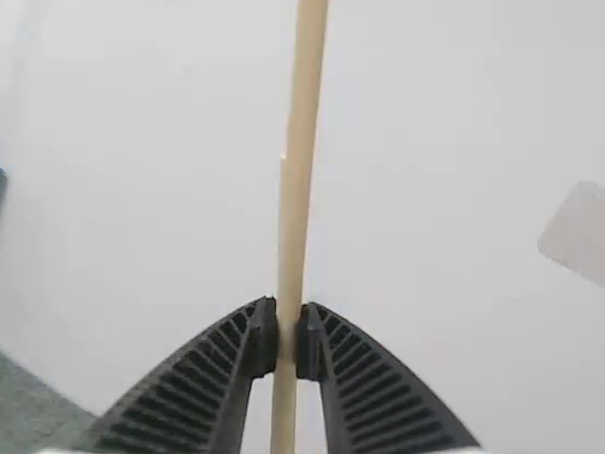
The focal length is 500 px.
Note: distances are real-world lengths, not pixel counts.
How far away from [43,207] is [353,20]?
338mm

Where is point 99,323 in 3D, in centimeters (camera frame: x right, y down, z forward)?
(-18.9, 9.0, 47.9)

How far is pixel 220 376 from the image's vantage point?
0.326 feet

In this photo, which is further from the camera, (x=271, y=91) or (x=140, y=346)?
(x=140, y=346)

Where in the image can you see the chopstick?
(305, 117)

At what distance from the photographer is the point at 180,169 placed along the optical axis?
0.42 meters

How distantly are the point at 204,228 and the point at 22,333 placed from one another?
0.810ft

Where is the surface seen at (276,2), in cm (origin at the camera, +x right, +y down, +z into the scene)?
(-1.9, -16.9, 37.5)

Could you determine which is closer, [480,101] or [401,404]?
[401,404]

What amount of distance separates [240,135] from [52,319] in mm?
274

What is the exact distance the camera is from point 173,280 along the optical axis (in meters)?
0.44

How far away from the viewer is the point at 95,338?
484mm

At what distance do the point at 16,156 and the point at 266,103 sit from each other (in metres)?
0.27

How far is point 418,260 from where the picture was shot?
1.191 feet

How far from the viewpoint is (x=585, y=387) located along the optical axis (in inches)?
13.23

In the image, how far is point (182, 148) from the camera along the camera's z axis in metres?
0.42

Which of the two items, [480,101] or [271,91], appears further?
[271,91]

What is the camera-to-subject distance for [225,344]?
0.11 meters

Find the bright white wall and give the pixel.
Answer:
(494, 84)
